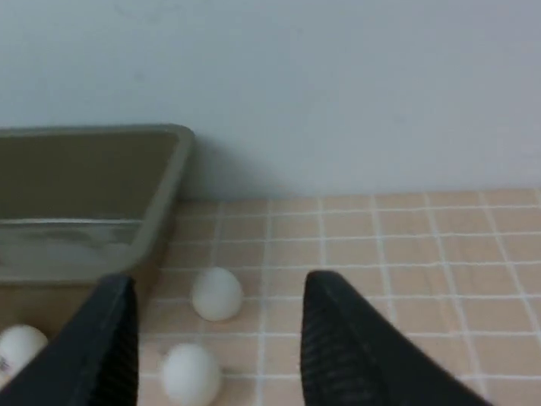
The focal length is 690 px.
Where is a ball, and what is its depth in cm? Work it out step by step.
Pixel: (216, 290)
Opposite edges: (217, 267), (217, 321)
Span in pixels = 321 − 267 = 54 px
Actual span ≈ 4.0 cm
Depth = focal length × actual span / span in pixels = 690 × 4.0 / 54 = 51.1 cm
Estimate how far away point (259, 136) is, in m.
0.66
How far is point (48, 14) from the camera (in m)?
0.63
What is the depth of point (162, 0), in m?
0.61
